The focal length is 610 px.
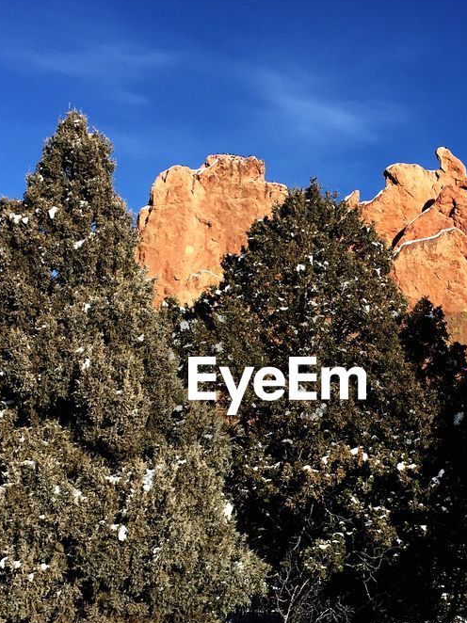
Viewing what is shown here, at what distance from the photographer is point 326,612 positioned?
757 centimetres

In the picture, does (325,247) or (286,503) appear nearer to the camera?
(286,503)

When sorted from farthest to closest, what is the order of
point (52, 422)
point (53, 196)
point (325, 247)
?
point (325, 247)
point (53, 196)
point (52, 422)

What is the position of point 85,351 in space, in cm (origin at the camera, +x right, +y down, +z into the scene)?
(-156, 44, 661)

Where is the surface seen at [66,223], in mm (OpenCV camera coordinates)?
(-1939, -1003, 7496)

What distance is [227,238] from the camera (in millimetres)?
72873

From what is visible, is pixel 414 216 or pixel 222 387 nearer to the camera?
pixel 222 387

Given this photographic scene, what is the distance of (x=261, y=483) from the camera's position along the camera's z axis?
308 inches

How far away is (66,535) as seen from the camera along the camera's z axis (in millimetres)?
5800

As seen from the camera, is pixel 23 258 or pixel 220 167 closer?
pixel 23 258

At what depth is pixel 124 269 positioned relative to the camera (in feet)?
25.1

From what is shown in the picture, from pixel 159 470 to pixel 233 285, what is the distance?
3700 millimetres

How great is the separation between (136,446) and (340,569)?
3.20m

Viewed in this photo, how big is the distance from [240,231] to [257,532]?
2642 inches

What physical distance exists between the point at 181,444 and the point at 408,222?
68.3 m

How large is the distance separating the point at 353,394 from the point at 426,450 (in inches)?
48.8

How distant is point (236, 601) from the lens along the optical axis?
6422mm

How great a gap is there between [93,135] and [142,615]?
18.8 ft

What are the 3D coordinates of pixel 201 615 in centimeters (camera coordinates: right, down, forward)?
(-34, 325, 627)

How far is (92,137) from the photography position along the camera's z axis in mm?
8100

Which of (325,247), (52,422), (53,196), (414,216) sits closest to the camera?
(52,422)

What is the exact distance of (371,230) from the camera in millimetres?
10047

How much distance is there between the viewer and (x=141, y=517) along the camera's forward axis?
19.7ft
